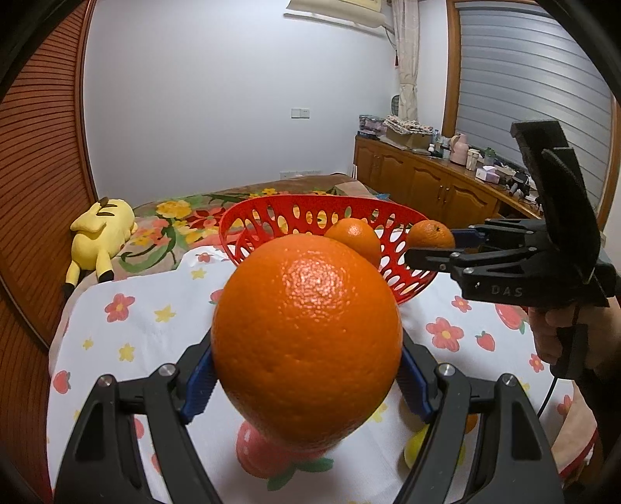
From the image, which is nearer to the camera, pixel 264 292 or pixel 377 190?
pixel 264 292

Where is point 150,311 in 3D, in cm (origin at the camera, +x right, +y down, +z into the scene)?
(-20.6, 7.0, 25.7)

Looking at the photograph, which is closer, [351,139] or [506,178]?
[506,178]

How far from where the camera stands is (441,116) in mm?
1532

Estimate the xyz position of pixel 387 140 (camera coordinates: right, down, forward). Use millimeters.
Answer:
(661, -978, 1750)

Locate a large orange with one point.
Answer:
(307, 341)

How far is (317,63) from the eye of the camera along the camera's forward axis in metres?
1.56

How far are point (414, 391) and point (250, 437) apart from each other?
16.2 cm

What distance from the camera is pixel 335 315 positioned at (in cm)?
6.8

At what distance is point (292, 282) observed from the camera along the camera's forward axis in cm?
7.2

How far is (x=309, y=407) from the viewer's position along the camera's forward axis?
59 mm

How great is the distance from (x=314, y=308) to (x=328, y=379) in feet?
0.07

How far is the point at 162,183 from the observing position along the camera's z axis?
169.6 centimetres

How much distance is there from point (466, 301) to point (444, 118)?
1.95m

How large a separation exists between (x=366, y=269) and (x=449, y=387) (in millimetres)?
53

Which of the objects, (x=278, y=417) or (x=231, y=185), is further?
(x=231, y=185)

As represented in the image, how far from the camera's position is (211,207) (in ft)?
3.72

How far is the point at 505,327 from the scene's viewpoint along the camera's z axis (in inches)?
9.97
